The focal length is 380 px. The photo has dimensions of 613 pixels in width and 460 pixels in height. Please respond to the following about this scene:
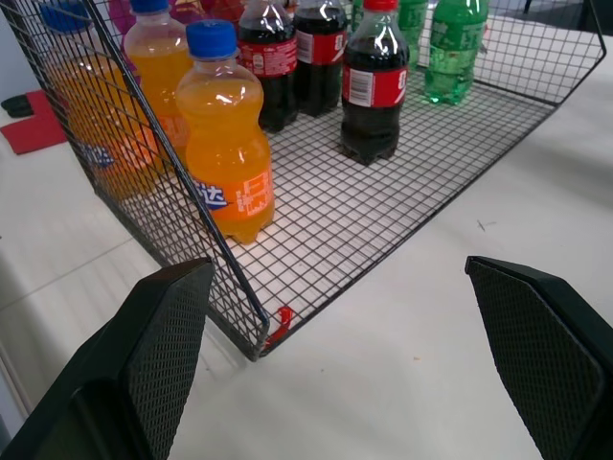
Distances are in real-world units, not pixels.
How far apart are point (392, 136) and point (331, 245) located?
5.37 inches

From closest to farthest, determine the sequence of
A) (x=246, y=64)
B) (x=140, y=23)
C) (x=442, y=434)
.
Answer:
(x=442, y=434), (x=140, y=23), (x=246, y=64)

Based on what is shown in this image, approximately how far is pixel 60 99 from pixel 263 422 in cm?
27.4

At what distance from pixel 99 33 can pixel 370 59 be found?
0.226m

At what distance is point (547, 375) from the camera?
70mm

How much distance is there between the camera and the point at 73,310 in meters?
0.261

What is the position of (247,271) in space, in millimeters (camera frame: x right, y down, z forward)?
(-43, 29, 281)

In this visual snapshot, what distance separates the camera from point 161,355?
0.069m

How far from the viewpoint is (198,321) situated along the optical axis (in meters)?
0.089

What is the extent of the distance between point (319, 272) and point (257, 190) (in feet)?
0.247

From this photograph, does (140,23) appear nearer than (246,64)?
Yes

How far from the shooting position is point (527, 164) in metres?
0.377

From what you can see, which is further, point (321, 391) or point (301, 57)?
point (301, 57)

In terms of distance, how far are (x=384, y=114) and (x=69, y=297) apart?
295 mm

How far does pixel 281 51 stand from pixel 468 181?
0.220m

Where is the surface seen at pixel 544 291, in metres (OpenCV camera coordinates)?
(0.047, 0.012, 0.073)

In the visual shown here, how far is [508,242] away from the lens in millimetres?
298

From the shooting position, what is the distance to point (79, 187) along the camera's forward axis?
1.199 ft

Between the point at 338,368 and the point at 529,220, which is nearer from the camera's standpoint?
the point at 338,368

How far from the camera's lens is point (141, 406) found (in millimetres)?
62

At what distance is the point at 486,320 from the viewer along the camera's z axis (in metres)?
0.094

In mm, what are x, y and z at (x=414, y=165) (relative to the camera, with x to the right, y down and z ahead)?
(109, -68, 379)

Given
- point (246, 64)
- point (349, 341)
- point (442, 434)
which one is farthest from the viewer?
point (246, 64)
